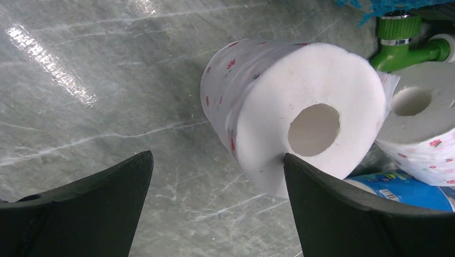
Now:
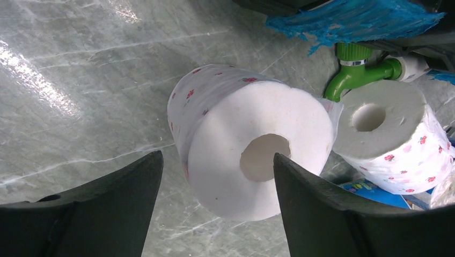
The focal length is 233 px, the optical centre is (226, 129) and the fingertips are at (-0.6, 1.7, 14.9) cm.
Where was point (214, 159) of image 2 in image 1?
[263, 127]
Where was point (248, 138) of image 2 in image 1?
[300, 106]
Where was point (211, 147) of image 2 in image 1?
[261, 114]
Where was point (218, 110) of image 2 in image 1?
[272, 73]
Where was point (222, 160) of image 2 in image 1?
[271, 129]
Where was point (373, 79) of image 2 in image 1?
[416, 61]
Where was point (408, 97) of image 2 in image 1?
out of view
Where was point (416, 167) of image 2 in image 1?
out of view
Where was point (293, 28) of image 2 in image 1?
out of view
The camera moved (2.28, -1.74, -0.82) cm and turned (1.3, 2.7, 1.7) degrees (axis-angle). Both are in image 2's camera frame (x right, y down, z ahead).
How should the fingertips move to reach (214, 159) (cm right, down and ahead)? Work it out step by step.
In image 1: (263, 127)
Lens distortion: small
Without the rotation = (263, 127) rotated by (-1.3, -2.7, -1.7) degrees = (252, 131)
Parallax in x = 252 - 214 = 38 px
Pixels from centre = 252 - 226 = 26 px
Depth = (focal length × move right - pixels from centre × move ahead) / parallax = (233 × 2.28 - 26 × (-0.82)) / 38 = (531.24 - (-21.32)) / 38 = 552.56 / 38 = 14.5 cm
Right of the camera = (x - centre x) × depth / focal length = (214 - 226) × 14.5 / 233 = -0.7 cm
Down from the camera = (y - centre y) × depth / focal length = (159 - 129) × 14.5 / 233 = 1.9 cm
Offset = (right, down, depth) - fingertips = (-0.7, 1.9, 14.5) - (-0.6, 1.7, 14.9) = (-0.1, 0.2, -0.4) cm
Between the fingers? yes
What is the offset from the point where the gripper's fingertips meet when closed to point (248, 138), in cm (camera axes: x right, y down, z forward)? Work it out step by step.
In image 1: (300, 106)
Lens distortion: small
Without the rotation = (300, 106) rotated by (-1.3, -2.7, -1.7) degrees = (287, 110)
Parallax in x = 287 - 248 = 39 px
Pixels from centre = 287 - 226 = 61 px
Depth = (focal length × move right - pixels from centre × move ahead) / parallax = (233 × 2.28 - 61 × (-0.82)) / 39 = (531.24 - (-50.02)) / 39 = 581.26 / 39 = 14.9 cm
Right of the camera = (x - centre x) × depth / focal length = (248 - 226) × 14.9 / 233 = 1.4 cm
Down from the camera = (y - centre y) × depth / focal length = (138 - 129) × 14.9 / 233 = 0.6 cm
Offset = (right, down, depth) - fingertips = (1.4, 0.6, 14.9) - (-0.6, 1.7, 14.9) = (2.0, -1.1, 0.0) cm
Between the fingers? maybe
